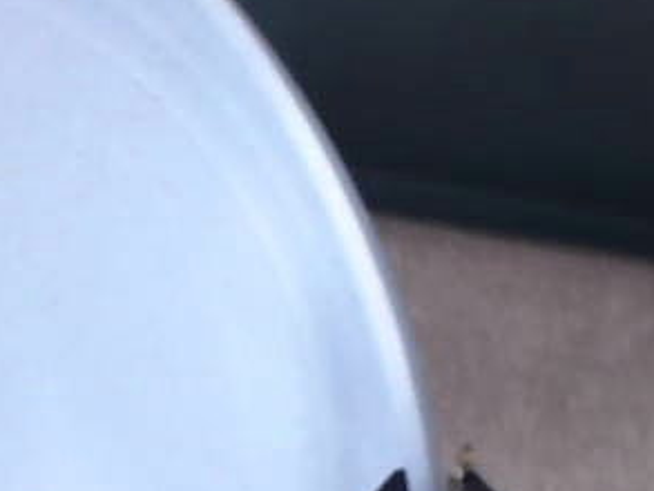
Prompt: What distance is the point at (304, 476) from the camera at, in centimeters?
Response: 15.7 cm

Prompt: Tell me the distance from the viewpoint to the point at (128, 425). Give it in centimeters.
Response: 17.5 cm

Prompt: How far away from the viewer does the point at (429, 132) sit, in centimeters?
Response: 35.4 cm

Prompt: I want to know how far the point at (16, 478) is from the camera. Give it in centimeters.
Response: 18.8 cm

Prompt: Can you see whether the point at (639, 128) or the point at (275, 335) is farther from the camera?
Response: the point at (639, 128)

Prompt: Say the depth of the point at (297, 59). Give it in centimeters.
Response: 37.6 cm

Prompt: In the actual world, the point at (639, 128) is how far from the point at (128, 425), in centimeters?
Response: 22.0 cm

